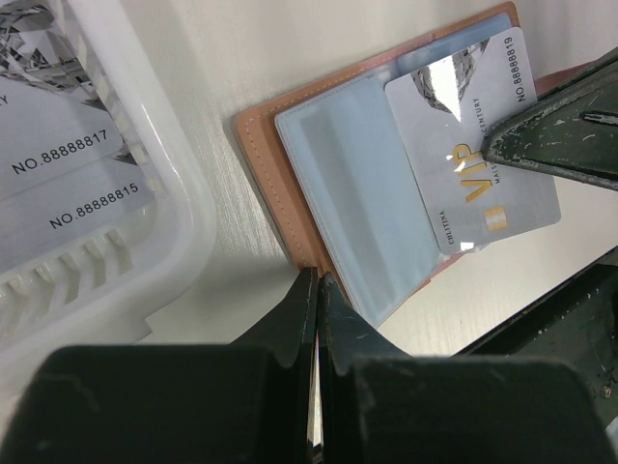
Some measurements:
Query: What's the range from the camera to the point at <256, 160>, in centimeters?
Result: About 13.4 cm.
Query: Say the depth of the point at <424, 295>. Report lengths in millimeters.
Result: About 186 mm.
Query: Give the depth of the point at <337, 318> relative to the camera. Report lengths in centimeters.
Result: About 9.5 cm.
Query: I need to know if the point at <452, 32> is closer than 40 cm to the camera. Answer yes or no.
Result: Yes.
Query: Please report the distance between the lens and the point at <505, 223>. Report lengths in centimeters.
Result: About 17.1 cm.
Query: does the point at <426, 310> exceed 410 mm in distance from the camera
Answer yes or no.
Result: No.
